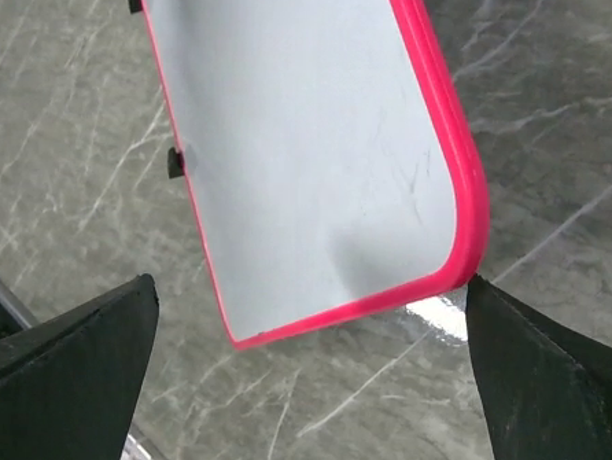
> Tell me how far into the scene the point at <321, 95> sits, measured from the camera. [cm] Return JSON.
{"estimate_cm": 17.4}
> Say the depth of the point at <405, 298>. [cm] Return JSON.
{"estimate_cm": 14.9}
> From the camera, how far is the point at <21, 239>? [cm] Return JSON.
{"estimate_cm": 58.8}
> What's the distance from my viewpoint to the point at <566, 258>? [cm] Return JSON.
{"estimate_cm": 28.4}
> What distance is there between the point at <406, 360> and the point at <441, 243>? [cm] Return JSON.
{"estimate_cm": 22.6}
> How far does the camera sit from the point at <441, 243>? [cm] Return JSON.
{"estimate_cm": 12.8}
> Range to the point at <406, 360>? [cm] Return JSON.
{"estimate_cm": 33.8}
